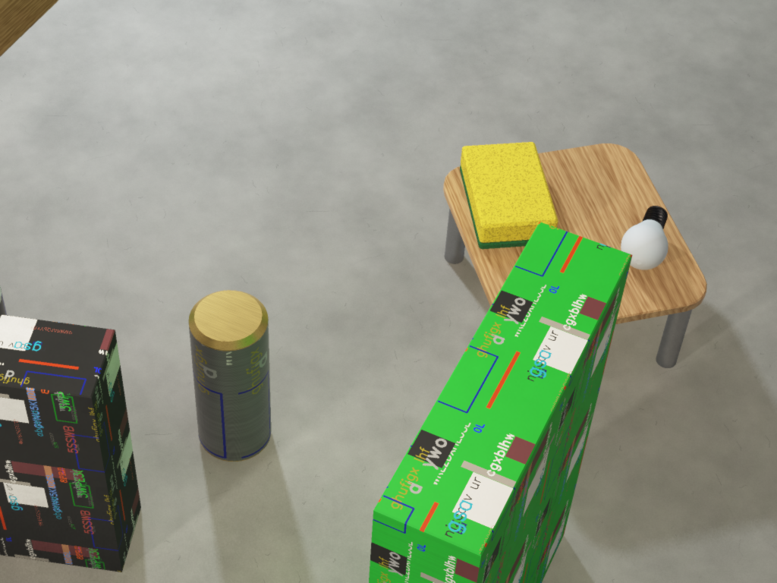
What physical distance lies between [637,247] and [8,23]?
186.8cm

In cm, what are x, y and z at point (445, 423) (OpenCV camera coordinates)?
(2.8, 6.6, 73.0)

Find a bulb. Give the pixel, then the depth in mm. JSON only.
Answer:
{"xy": [647, 240], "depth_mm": 1060}

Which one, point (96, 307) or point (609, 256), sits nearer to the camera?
point (609, 256)

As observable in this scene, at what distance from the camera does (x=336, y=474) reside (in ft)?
3.460

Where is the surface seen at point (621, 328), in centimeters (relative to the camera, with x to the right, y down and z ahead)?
(18.5, 2.9, 116.0)

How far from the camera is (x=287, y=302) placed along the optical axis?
1.163m

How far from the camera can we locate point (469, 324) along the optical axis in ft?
3.791

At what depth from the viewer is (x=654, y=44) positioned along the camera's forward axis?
4.604ft

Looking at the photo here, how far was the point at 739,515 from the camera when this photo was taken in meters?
1.046

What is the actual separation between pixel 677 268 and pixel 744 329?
115mm

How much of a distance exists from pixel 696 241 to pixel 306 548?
0.441m

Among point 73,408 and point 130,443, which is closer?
point 73,408

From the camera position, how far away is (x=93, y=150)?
4.166 feet

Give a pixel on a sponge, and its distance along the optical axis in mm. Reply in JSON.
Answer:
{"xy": [505, 193], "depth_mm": 1095}

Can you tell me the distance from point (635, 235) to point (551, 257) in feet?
0.886

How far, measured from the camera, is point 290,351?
3.704 feet

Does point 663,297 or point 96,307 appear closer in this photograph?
point 663,297

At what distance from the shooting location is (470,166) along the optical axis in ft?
3.652
